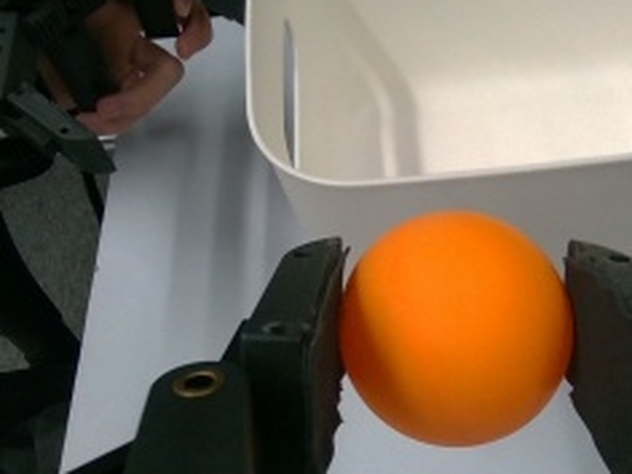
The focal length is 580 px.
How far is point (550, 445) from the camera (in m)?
0.272
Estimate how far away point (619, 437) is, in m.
0.078
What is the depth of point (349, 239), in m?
0.209
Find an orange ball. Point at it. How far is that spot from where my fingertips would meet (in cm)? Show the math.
Where the fingertips would meet: at (441, 274), depth ≈ 11.2 cm
Orange ball: at (456, 322), depth ≈ 8.2 cm
Ahead = object depth - fingertip depth = 8.2 - 11.2 = -3.0 cm
Right of the fingertips ≈ 0.0 cm
Down from the fingertips ≈ 0.5 cm
Straight-line distance = √(ahead² + right² + down²) = √((-3.0)² + 0.0² + 0.5²) = 3.0 cm
